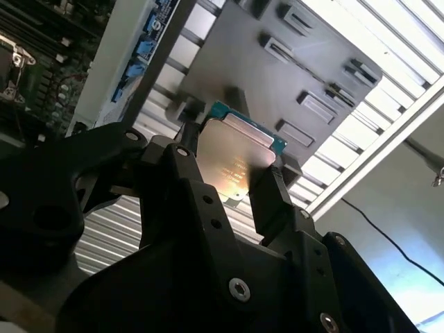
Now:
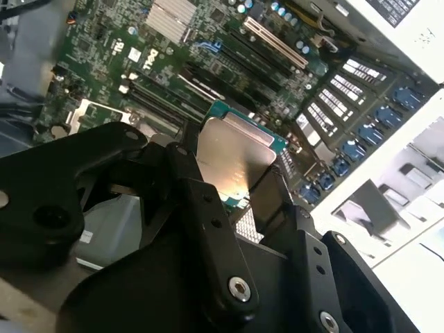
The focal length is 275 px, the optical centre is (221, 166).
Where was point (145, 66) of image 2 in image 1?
out of view
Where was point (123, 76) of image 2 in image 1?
out of view
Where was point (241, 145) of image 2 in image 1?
moved
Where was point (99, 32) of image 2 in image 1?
out of view
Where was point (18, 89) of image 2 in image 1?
out of view
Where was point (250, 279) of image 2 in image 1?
on the gripper
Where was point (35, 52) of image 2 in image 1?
out of view
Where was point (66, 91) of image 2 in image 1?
out of view
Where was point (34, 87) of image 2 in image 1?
out of view
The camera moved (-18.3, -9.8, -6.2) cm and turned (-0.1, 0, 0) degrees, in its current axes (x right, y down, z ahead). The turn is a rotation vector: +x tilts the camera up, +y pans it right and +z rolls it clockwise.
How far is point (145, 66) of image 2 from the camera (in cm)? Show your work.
Match in image 1: out of view, so can't triangulate
Depth ≈ 33.1 cm
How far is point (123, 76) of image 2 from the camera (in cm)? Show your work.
Match in image 1: out of view, so can't triangulate
Depth ≈ 32.7 cm
